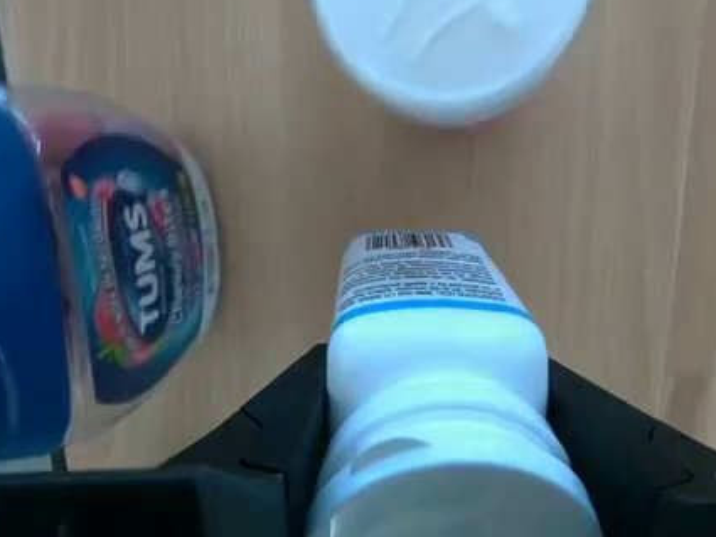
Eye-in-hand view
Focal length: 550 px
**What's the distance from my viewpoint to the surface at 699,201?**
17.9 centimeters

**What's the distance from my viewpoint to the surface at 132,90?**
16.2 centimeters

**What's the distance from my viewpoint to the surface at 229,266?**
16.8 centimeters

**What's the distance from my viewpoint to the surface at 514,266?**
15.2 centimeters

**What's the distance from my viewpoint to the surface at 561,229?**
14.8 centimeters

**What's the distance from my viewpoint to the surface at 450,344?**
7.8 centimeters

